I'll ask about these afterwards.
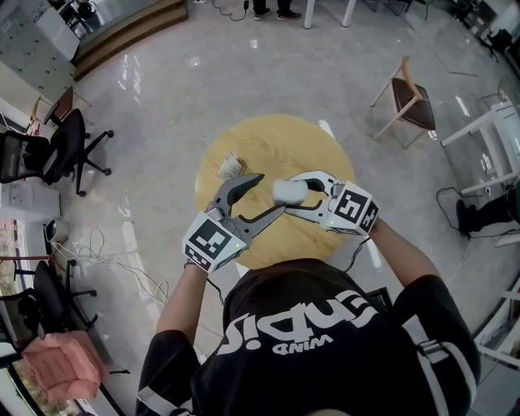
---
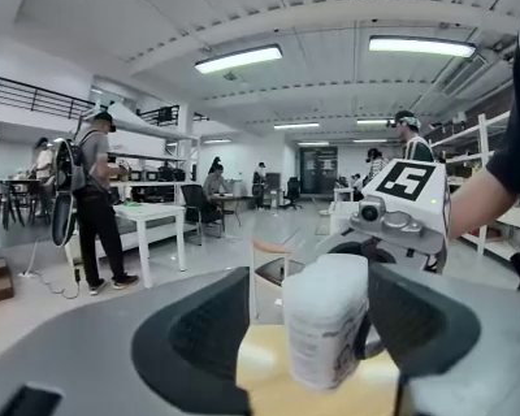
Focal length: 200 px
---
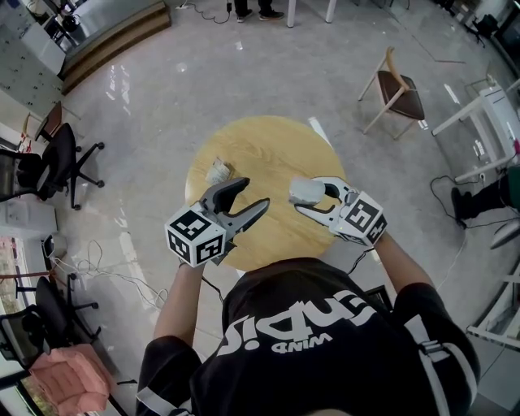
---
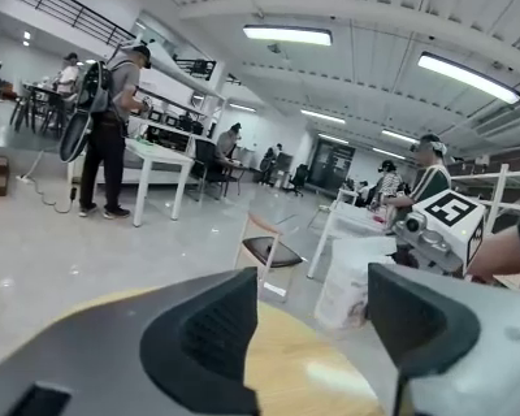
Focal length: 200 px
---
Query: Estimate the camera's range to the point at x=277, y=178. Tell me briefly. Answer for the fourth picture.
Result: Around 5.31 m.
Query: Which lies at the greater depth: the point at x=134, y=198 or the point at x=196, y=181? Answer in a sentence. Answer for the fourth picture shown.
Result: I think the point at x=196, y=181.
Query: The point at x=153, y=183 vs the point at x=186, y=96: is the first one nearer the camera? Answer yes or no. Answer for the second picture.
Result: yes
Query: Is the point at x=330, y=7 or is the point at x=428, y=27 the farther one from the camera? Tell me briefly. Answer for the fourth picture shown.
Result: the point at x=330, y=7
